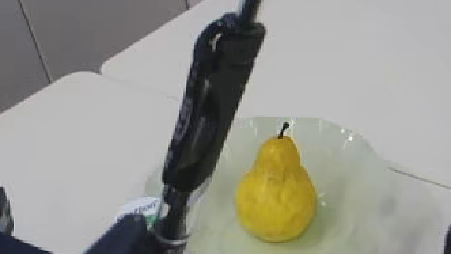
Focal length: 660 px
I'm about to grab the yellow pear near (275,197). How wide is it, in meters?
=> Looks like 0.067m.
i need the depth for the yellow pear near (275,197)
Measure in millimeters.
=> Around 566mm.
